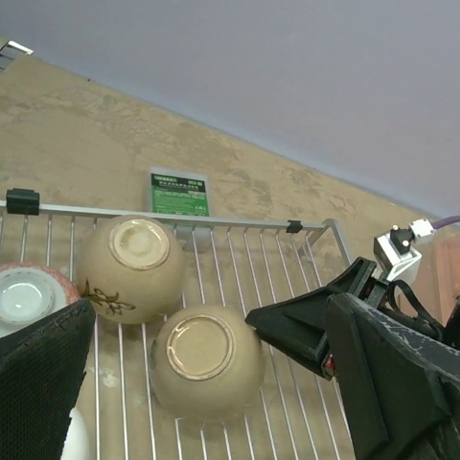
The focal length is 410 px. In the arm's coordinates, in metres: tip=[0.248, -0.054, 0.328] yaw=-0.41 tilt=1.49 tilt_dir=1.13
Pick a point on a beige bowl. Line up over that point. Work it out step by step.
Beige bowl: pixel (207, 359)
Where the gripper would land: (104, 454)
Gap right in the picture ≈ 0.063 m
Gap up in the picture ≈ 0.062 m
Picture right, in the arm's axes = (cos(yaw), sin(yaw)) = (cos(-0.41), sin(-0.41)) = (0.917, -0.399)
Picture up, in the arm's axes = (-sin(yaw), cos(yaw)) = (0.399, 0.917)
Move = gap right · picture right + gap up · picture up = 0.063 · (0.917, -0.399) + 0.062 · (0.399, 0.917) = (0.083, 0.032) m
Target = tip + move = (0.248, -0.054) + (0.083, 0.032) = (0.331, -0.022) m
Length of the move = √(0.083² + 0.032²) = 0.089 m
Already lined up (within 0.02 m)? 0.089 ≥ 0.02, so no
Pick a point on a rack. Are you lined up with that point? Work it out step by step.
Rack: pixel (266, 261)
Where the gripper would land: (104, 454)
Gap right in the picture ≈ 0.176 m
Gap up in the picture ≈ 0.257 m
Picture right, in the arm's axes = (cos(yaw), sin(yaw)) = (cos(-0.41), sin(-0.41)) = (0.917, -0.399)
Picture up, in the arm's axes = (-sin(yaw), cos(yaw)) = (0.399, 0.917)
Move = gap right · picture right + gap up · picture up = 0.176 · (0.917, -0.399) + 0.257 · (0.399, 0.917) = (0.264, 0.165) m
Target = tip + move = (0.248, -0.054) + (0.264, 0.165) = (0.512, 0.111) m
Length of the move = √(0.264² + 0.165²) = 0.311 m
Lined up (within 0.02 m)? 0.311 ≥ 0.02, so no
